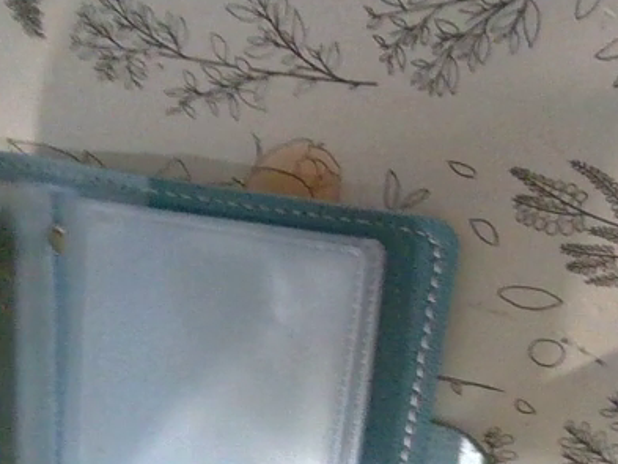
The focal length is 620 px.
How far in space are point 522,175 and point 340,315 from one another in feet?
0.135

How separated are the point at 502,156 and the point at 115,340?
0.256 feet

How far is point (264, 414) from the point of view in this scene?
0.368 ft

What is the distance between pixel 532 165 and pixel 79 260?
0.274ft

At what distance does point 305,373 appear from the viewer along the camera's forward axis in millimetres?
108

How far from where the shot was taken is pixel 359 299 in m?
0.103

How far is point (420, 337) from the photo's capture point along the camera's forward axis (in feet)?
0.360

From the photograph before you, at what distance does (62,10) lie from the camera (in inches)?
4.88

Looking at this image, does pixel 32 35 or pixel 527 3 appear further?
pixel 32 35

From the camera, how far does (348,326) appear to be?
104mm

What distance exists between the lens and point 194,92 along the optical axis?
0.394 ft

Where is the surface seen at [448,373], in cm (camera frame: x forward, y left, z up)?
(11.7, -2.7, -2.8)

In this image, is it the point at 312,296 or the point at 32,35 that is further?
the point at 32,35

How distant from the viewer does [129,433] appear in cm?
11.8

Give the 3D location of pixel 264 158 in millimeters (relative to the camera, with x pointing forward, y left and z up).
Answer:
(119, 8, 14)

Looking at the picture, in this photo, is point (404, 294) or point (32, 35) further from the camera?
point (32, 35)

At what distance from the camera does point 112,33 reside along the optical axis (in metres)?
0.122

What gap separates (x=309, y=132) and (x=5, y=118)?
6.4 centimetres

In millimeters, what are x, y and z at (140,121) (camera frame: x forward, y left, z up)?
(124, 33, 21)

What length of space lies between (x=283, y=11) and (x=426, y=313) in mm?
61

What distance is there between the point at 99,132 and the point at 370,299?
0.065 m
